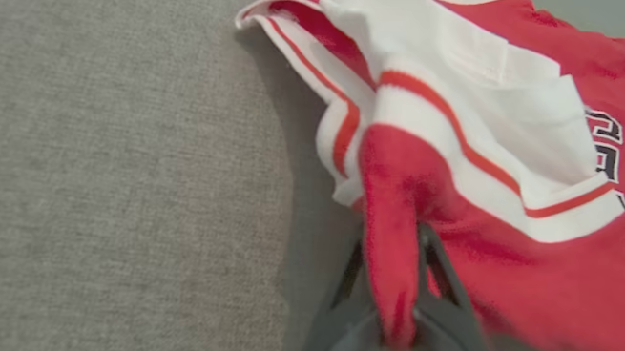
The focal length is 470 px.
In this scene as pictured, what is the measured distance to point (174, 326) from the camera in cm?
14.0

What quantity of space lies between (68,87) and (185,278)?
0.08 m

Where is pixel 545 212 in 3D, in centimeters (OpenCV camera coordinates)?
(8.6, 1.3, 16.2)

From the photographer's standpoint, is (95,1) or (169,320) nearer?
(169,320)

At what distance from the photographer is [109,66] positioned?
18.7 cm

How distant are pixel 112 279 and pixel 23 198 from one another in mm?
36

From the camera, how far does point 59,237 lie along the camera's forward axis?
14.7 centimetres

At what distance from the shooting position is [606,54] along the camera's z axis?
279 millimetres

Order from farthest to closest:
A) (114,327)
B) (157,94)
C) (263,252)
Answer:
(157,94)
(263,252)
(114,327)

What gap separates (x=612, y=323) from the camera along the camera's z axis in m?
0.15

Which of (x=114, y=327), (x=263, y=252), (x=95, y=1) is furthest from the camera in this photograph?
(x=95, y=1)

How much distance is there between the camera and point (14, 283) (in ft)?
0.45

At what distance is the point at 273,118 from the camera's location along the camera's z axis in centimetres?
19.1

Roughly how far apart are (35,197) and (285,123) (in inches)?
3.32

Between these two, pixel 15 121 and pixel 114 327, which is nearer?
pixel 114 327

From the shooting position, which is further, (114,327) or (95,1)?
(95,1)

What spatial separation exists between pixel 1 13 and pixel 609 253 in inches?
9.78

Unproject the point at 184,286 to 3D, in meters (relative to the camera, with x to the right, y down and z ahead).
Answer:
(-0.037, 0.033, 0.146)

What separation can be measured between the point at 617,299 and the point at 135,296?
16.9 cm

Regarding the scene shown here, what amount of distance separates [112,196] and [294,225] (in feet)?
0.18

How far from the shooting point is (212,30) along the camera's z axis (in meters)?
0.21

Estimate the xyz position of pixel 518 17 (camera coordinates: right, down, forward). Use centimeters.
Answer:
(12.4, -9.7, 27.1)

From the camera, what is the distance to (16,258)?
14.1cm
